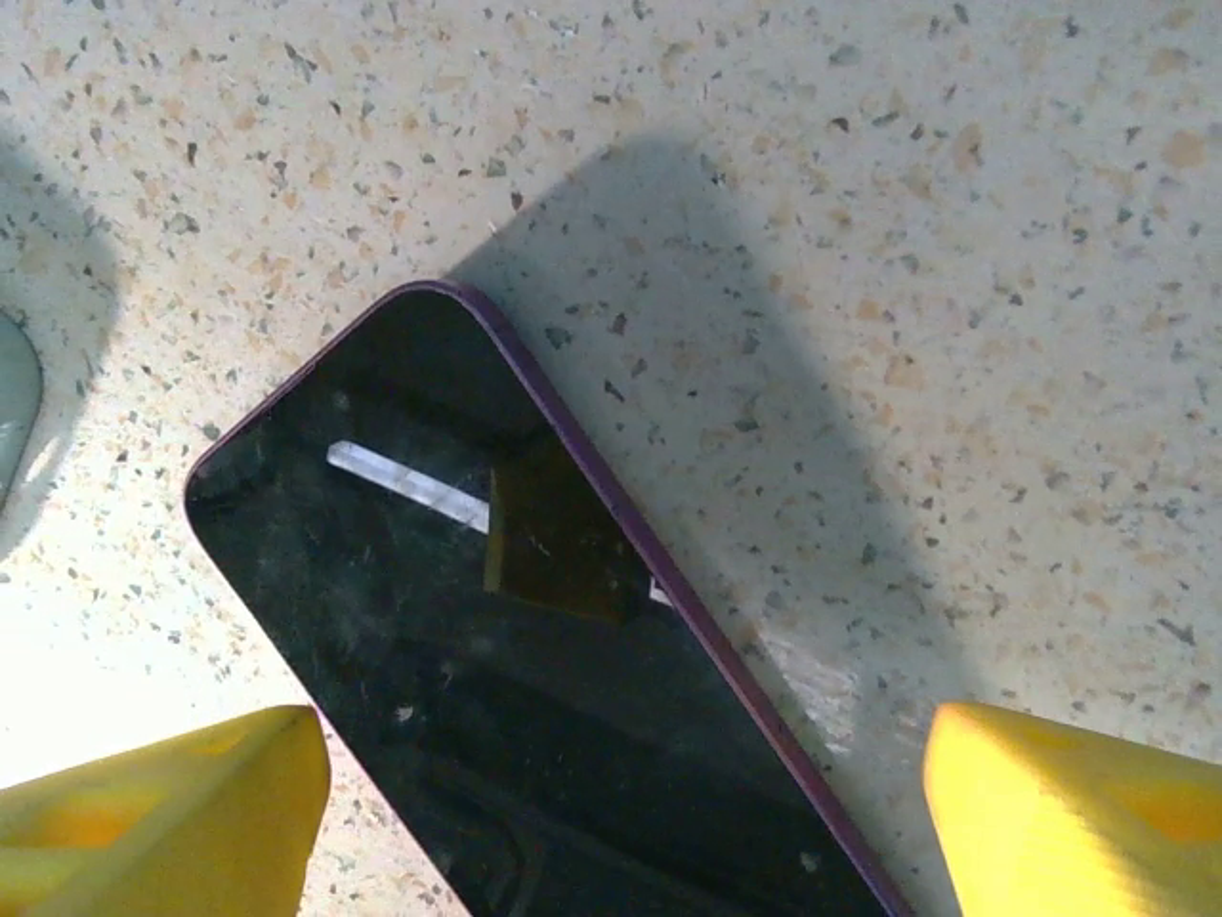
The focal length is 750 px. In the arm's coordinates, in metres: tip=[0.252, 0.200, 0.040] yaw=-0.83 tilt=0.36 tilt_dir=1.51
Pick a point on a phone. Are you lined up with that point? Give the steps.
Phone: pixel (518, 652)
Spot straight below the gripper: (662, 662)
Gap right in the image ≈ -0.024 m
Gap up in the image ≈ -0.001 m
Image right, in the arm's axes = (cos(yaw), sin(yaw)) = (cos(-0.83), sin(-0.83)) = (0.675, -0.738)
Image up, in the arm's axes = (-sin(yaw), cos(yaw)) = (0.738, 0.675)
Move = gap right · image right + gap up · image up = -0.024 · (0.675, -0.738) + (-0.001) · (0.738, 0.675) = (-0.017, 0.017) m
Target = tip + move = (0.252, 0.200) + (-0.017, 0.017) = (0.235, 0.217) m
Length of the move = √((-0.017)² + 0.017²) = 0.024 m
Lined up (within 0.02 m)? 0.024 ≥ 0.02, so no
